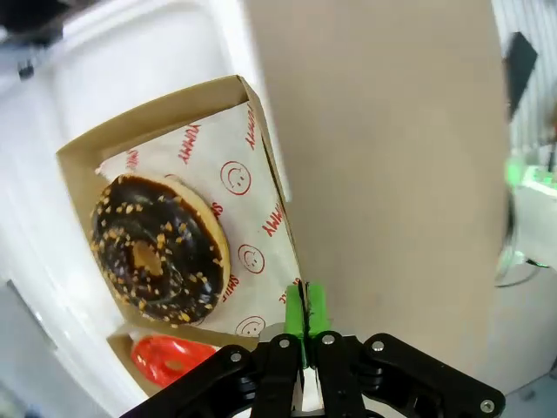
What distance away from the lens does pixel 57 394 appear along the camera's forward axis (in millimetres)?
264

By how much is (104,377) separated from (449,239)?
0.436 meters

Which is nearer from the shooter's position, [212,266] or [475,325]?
[212,266]

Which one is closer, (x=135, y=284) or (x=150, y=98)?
(x=135, y=284)

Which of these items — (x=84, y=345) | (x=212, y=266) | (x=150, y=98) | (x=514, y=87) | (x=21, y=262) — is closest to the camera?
(x=212, y=266)

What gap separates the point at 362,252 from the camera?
29.3 cm

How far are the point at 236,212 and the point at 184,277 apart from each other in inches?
1.72

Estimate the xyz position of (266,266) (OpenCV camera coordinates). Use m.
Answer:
(-0.006, 0.028, 0.167)

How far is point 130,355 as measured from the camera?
282 millimetres

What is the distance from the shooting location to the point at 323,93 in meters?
0.231

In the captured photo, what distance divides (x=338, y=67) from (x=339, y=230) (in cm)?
14.0

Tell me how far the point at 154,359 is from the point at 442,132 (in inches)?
13.70

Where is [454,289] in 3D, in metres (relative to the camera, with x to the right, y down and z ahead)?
(0.214, 0.091, 0.333)

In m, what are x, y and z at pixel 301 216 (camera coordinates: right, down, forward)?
(0.020, 0.002, 0.270)

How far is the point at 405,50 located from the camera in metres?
0.223

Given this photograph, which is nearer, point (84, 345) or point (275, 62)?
point (275, 62)

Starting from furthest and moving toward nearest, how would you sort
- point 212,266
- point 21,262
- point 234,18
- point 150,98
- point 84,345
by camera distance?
point 84,345 > point 21,262 > point 150,98 > point 234,18 > point 212,266

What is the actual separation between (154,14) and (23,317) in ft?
1.083

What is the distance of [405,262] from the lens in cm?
30.5

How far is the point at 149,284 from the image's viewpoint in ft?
0.536

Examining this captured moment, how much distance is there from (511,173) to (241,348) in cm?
53.0

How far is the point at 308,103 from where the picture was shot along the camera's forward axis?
9.18 inches

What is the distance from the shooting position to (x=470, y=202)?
288mm
